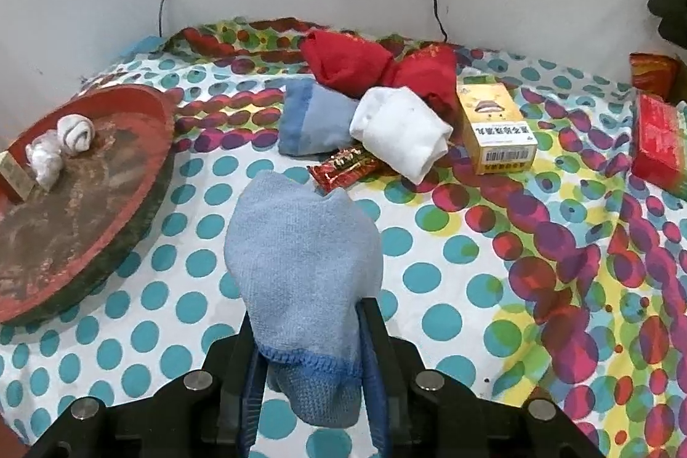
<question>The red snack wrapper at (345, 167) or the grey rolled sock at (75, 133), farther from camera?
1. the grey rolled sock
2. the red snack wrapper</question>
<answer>1. the grey rolled sock</answer>
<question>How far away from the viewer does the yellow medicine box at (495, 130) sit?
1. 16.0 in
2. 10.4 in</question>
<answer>2. 10.4 in</answer>
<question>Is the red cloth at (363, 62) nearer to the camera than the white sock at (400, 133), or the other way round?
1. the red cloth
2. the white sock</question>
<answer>2. the white sock</answer>
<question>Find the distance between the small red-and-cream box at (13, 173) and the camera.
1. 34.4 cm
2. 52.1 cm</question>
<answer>1. 34.4 cm</answer>
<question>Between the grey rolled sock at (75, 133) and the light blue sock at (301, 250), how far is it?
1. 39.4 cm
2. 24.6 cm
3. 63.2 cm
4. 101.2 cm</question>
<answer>1. 39.4 cm</answer>
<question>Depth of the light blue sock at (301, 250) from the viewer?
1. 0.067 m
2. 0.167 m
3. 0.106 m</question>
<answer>3. 0.106 m</answer>
